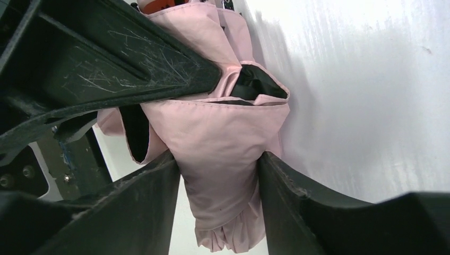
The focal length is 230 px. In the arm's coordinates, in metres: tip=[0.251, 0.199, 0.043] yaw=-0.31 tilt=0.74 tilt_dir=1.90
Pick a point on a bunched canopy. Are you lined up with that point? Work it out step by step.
Bunched canopy: at (220, 159)
Spot straight below the gripper: (219, 154)
Offset right in the image ≈ 0.014 m
Offset up in the image ≈ 0.010 m (measured in the arm's xy plane; from this camera angle, the point appears below the landing spot)
Image right, in the arm's axes = (cos(yaw), sin(yaw)) = (cos(-0.31), sin(-0.31)) = (0.952, -0.305)
Image up, in the arm's axes = (-sin(yaw), cos(yaw)) = (0.305, 0.952)
Move = offset right × image right + offset up × image up = 0.014 × (0.952, -0.305) + 0.010 × (0.305, 0.952) = (0.016, 0.005) m
Target = tip + move = (0.251, 0.199) + (0.016, 0.005) = (0.267, 0.204) m
Length of the move = √(0.016² + 0.005²) = 0.017 m
Lined up (within 0.02 m)? 0.017 < 0.02, so yes
